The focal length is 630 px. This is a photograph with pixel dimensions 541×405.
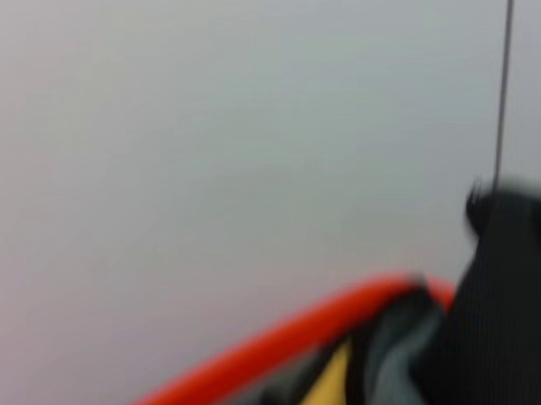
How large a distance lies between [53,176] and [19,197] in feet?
0.06

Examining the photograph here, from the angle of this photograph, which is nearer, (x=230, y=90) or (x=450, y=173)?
(x=230, y=90)

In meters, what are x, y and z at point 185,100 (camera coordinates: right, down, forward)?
(-0.045, -0.054, 0.336)

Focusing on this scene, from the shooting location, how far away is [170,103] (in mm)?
334

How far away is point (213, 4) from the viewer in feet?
1.07

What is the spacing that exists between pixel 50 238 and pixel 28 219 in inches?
0.58

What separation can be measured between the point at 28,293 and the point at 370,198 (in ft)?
0.69

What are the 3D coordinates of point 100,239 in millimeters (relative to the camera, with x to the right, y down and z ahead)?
(-91, 20, 340)

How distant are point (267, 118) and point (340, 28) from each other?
66 mm

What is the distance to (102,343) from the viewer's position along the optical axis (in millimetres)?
359

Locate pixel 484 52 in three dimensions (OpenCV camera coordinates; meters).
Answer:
(0.137, -0.096, 0.403)

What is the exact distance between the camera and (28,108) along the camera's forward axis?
0.31 metres

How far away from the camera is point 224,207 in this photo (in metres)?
0.36

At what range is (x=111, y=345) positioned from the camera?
14.22 inches

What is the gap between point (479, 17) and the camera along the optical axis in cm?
39.3

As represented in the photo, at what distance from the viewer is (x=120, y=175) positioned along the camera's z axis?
334mm

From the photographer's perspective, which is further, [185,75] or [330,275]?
[330,275]

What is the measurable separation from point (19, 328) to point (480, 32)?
322 millimetres

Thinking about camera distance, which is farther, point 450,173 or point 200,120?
point 450,173

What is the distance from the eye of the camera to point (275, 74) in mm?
353

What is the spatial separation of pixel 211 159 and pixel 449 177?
169mm
